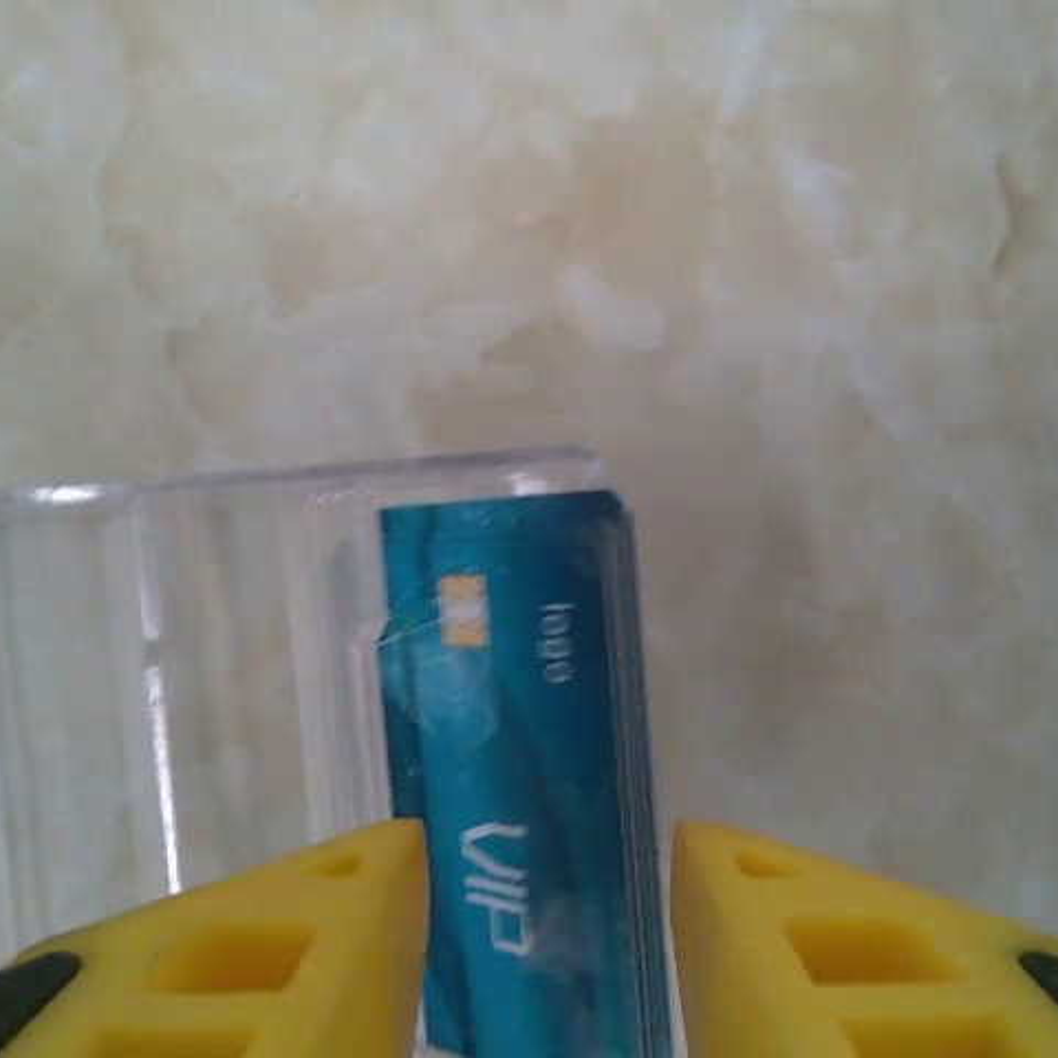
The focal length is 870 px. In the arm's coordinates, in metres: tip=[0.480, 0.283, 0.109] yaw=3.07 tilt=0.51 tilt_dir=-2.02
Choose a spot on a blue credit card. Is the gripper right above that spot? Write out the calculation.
Blue credit card: pixel (510, 644)
Going straight down, the gripper lands at: (501, 780)
Error right in the picture ≈ 0.001 m
Error up in the picture ≈ 0.020 m
Picture right, in the arm's axes = (cos(yaw), sin(yaw)) = (cos(3.07), sin(3.07)) = (-0.997, 0.072)
Picture up, in the arm's axes = (-sin(yaw), cos(yaw)) = (-0.072, -0.997)
Move = error right · picture right + error up · picture up = 0.001 · (-0.997, 0.072) + 0.020 · (-0.072, -0.997) = (-0.002, -0.020) m
Goal = tip + move = (0.480, 0.283) + (-0.002, -0.020) = (0.478, 0.263) m
Length of the move = √((-0.002)² + (-0.020)²) = 0.02010 m
Lined up (within 0.02 m)? 0.02010 ≥ 0.02, so no
